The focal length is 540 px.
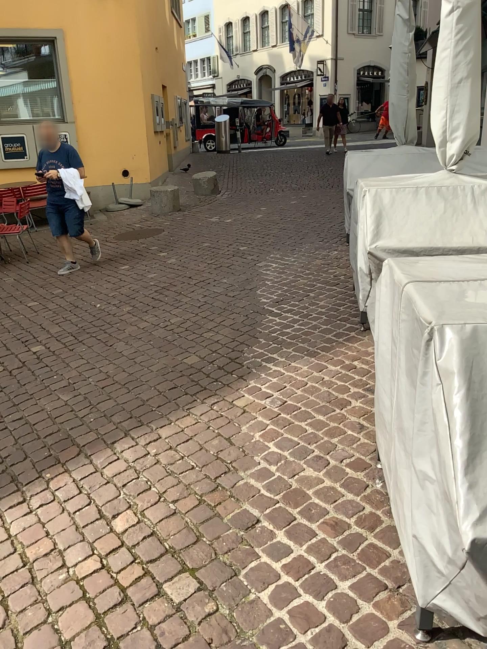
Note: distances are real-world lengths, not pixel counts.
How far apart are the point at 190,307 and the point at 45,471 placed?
88.4 inches

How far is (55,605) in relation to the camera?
1799 millimetres

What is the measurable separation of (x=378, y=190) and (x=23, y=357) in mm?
2782

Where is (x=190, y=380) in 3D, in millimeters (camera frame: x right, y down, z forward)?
(-317, 382, 3271)

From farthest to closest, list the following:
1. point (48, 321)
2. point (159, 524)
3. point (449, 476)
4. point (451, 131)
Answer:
1. point (48, 321)
2. point (451, 131)
3. point (159, 524)
4. point (449, 476)

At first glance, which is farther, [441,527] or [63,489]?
[63,489]

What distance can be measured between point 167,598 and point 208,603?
140 millimetres

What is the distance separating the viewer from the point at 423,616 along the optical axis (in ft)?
5.07

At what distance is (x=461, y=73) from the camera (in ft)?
11.1

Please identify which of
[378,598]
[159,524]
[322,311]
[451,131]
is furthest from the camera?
[322,311]

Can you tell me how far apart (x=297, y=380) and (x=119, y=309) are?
7.39ft

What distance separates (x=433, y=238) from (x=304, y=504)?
6.20 feet

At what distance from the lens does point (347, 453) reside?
7.79 ft

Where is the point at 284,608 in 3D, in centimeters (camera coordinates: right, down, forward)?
(13, 90, 166)

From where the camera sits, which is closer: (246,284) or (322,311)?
(322,311)

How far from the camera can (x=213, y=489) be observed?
2.26m

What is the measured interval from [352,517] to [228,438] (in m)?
0.80

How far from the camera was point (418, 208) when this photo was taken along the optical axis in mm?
3367

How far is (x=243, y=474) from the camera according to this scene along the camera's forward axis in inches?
92.0

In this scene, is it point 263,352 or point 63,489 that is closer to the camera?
point 63,489

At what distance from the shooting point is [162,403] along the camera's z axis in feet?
10.00

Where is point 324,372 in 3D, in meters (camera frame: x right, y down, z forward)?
(0.48, 0.32, 3.12)

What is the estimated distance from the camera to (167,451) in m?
2.57
